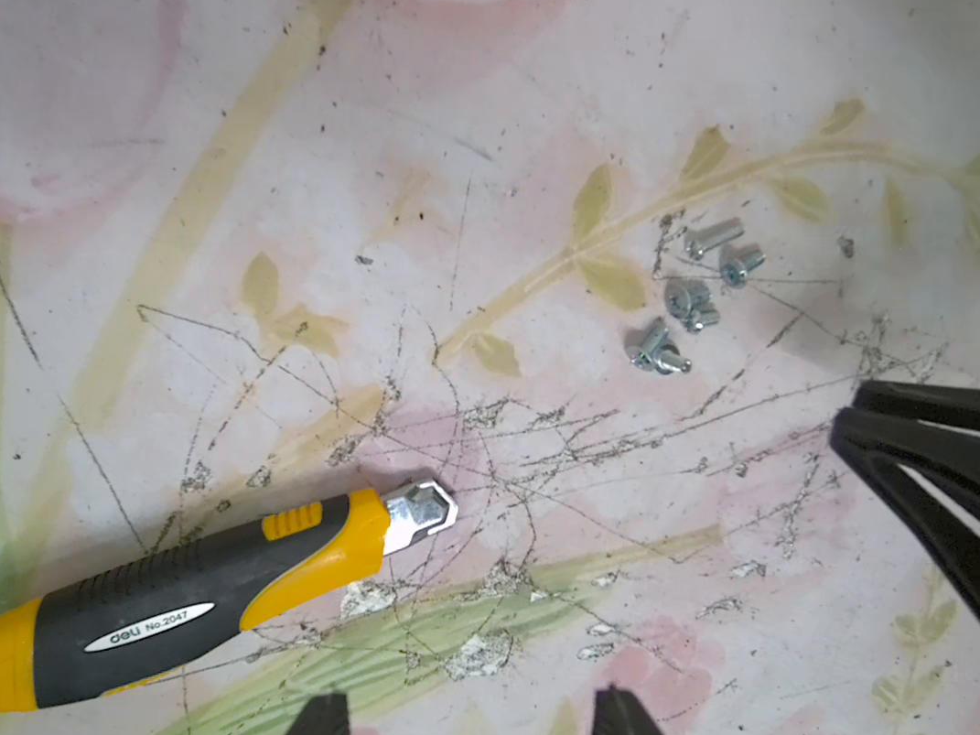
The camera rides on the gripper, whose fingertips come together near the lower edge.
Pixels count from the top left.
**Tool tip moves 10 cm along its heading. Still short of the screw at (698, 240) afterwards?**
yep

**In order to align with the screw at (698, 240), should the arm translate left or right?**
right

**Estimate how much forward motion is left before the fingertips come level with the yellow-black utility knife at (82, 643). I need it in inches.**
3 in

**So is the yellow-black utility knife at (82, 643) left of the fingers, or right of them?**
left

